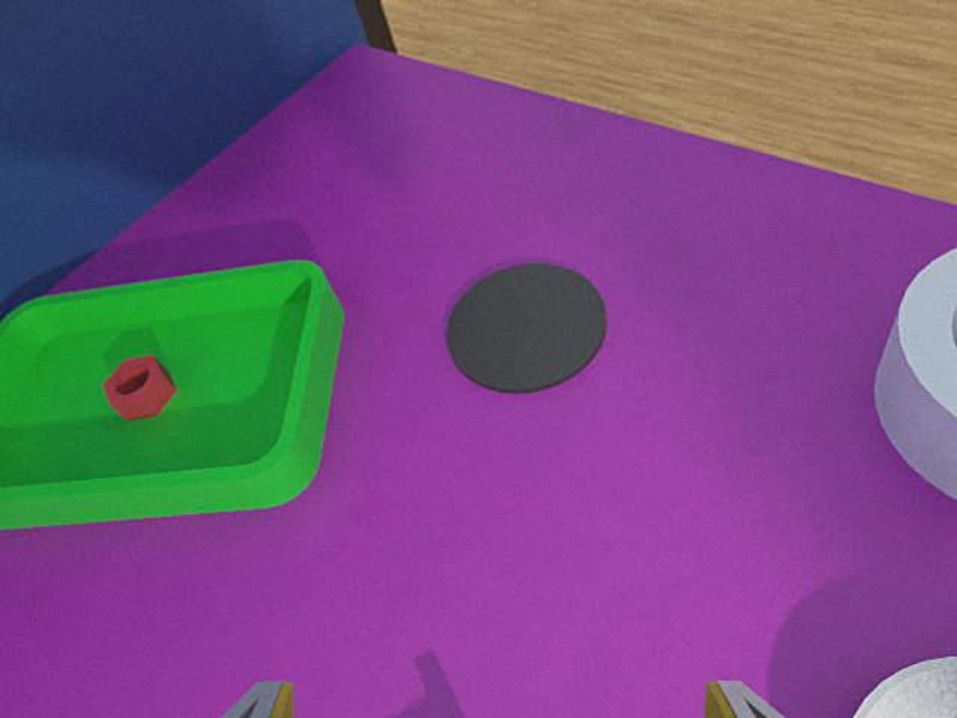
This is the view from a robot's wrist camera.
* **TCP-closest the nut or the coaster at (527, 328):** coaster
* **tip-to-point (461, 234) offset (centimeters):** 0.6 to the left, 7.1 up and 34.1 forward
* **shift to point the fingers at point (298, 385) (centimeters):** 9.0 to the left and 0.1 up
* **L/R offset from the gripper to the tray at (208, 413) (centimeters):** 14.9 to the left
